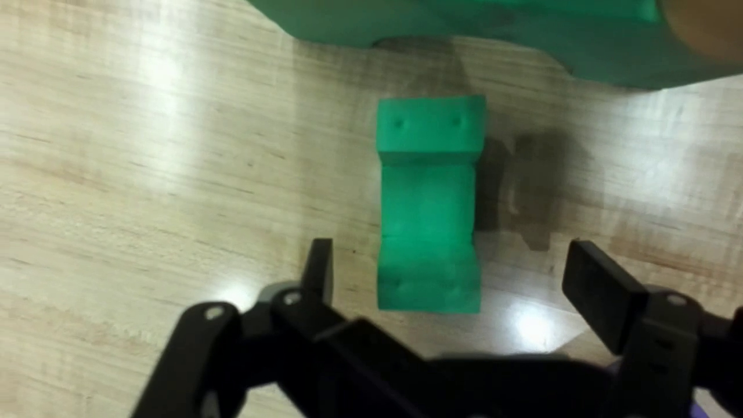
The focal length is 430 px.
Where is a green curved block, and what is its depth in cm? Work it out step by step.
Pixel: (429, 128)
Edge pixels: (425, 310), (432, 99)
Apparent size = sqrt((432 - 425)**2 + (310 - 99)**2) = 211 px
True size ~ 7.5 cm
Distance = focal length * true size / apparent size = 430 * 7.5 / 211 = 15.3 cm
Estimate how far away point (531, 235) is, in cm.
18.4
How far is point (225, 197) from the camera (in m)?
0.199
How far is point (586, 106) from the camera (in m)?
0.173
